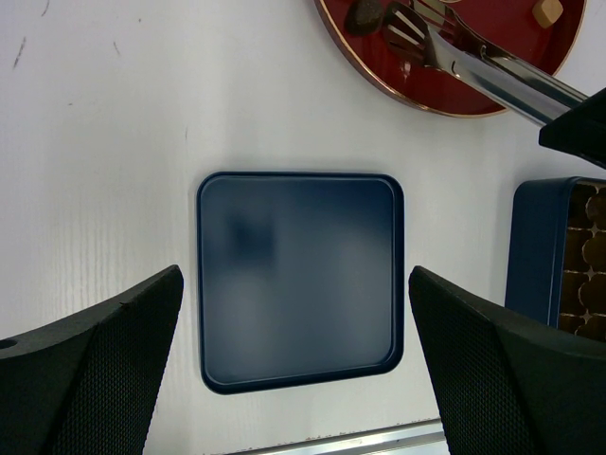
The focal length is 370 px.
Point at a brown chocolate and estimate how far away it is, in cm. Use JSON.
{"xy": [571, 305], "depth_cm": 35.5}
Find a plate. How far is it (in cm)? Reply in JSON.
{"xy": [507, 24], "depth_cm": 37.5}
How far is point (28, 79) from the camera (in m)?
0.269
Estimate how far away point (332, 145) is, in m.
0.333
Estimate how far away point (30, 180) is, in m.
0.271
